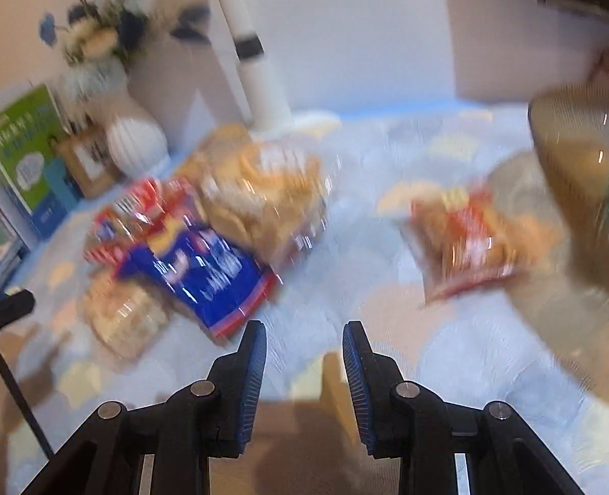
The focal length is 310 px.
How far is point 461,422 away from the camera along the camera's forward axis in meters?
0.066

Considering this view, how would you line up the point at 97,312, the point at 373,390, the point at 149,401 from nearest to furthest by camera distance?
the point at 373,390 < the point at 149,401 < the point at 97,312

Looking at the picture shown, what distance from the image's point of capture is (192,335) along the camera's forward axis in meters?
0.184

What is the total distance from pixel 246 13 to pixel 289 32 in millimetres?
78

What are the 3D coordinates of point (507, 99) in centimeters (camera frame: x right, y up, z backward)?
(30.3, 21.9, -35.4)

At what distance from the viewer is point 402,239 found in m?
0.198

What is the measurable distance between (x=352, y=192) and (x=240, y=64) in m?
0.219

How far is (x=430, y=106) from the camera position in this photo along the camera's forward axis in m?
0.372

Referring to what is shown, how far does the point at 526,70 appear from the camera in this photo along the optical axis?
0.313m

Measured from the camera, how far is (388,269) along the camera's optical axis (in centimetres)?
18.4

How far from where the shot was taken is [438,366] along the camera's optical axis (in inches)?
5.16

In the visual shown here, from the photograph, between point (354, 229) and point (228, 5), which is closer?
point (354, 229)

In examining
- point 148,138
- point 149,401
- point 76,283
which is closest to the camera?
point 149,401

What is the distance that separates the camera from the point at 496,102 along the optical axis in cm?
35.4

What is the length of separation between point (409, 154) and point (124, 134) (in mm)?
385

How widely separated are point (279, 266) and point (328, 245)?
0.151ft

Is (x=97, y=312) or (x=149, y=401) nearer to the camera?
(x=149, y=401)

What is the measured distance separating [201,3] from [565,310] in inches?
19.36

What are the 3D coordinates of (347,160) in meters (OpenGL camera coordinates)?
(0.040, 0.080, -0.279)

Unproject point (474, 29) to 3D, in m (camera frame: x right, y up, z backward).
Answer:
(0.229, 0.292, -0.297)

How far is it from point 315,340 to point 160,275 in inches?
3.81

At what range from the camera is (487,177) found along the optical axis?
0.219 m

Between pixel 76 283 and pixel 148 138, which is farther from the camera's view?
pixel 148 138
